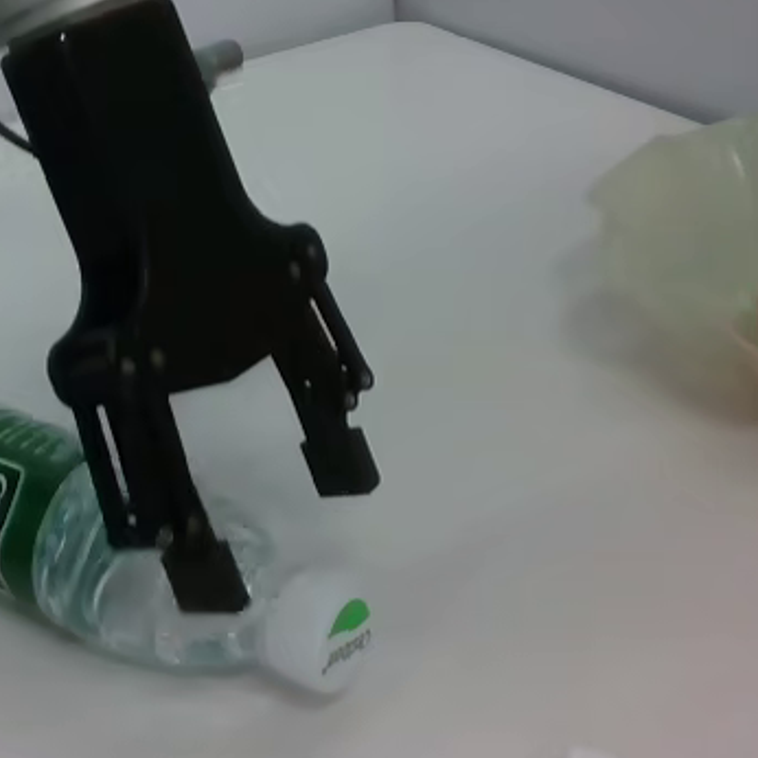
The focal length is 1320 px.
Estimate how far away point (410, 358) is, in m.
0.57
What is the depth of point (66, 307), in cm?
66.3
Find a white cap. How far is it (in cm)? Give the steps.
Pixel: (316, 634)
Edges: (301, 687), (337, 570)
Size in the image = √((337 − 301)² + (687 − 570)²) = 122 px
Real size ≈ 3.5 cm
Distance = focal length × real size / size in the image = 1320 × 3.5 / 122 = 37.9 cm
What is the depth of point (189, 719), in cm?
39.5
